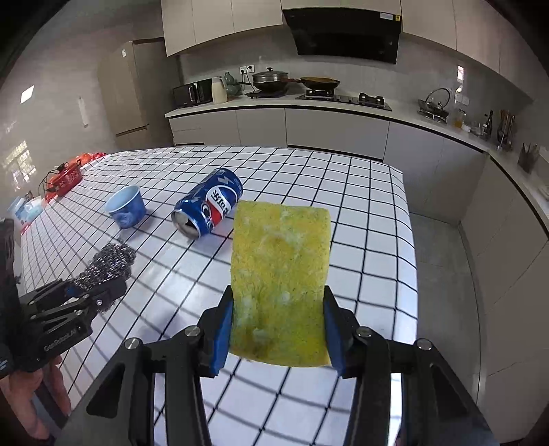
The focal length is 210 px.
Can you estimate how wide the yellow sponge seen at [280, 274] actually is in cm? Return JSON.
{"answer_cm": 5.0}
